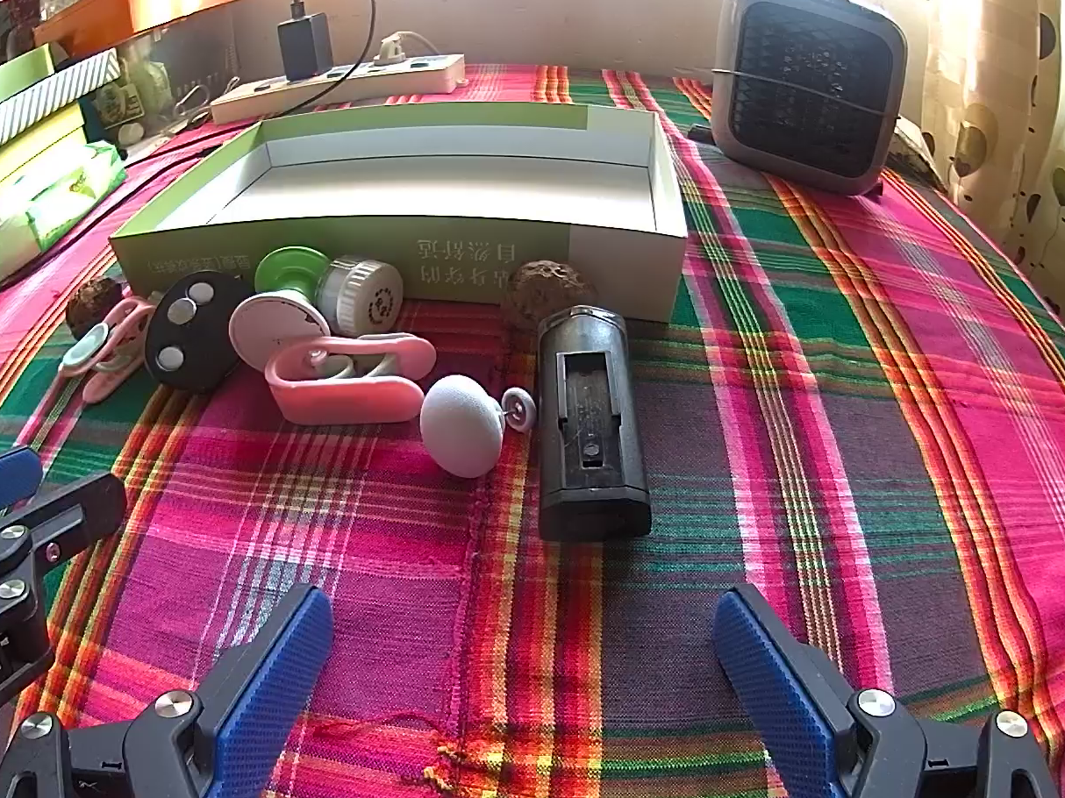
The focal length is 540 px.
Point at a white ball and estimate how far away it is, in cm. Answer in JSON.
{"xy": [461, 426], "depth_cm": 13.0}
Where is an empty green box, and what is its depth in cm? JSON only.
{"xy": [611, 246], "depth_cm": 15.9}
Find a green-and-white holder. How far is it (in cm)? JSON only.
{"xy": [289, 269], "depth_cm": 16.1}
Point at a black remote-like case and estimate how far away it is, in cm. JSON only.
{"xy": [590, 422], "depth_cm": 12.6}
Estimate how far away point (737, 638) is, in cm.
9.7
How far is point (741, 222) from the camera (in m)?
0.23
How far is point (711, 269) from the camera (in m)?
0.20
